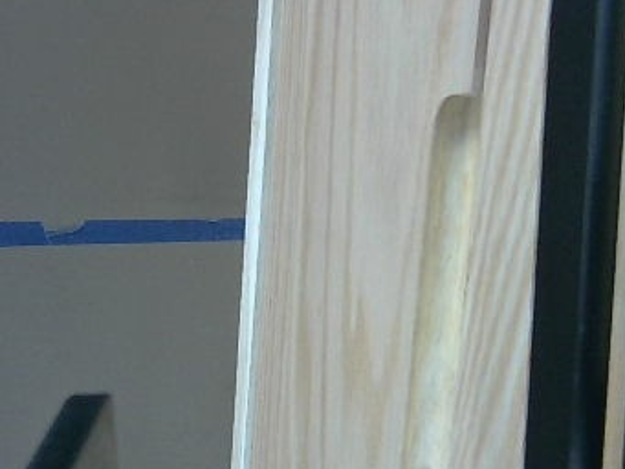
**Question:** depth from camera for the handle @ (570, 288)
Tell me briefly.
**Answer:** Estimated at 5.6in.

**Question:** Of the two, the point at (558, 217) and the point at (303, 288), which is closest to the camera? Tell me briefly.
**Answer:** The point at (558, 217) is nearer.

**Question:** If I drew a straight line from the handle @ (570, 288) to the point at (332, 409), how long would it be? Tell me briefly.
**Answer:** ~6.5in

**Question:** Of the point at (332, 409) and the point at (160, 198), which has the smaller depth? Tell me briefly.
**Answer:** It looks like the point at (332, 409) is nearer.

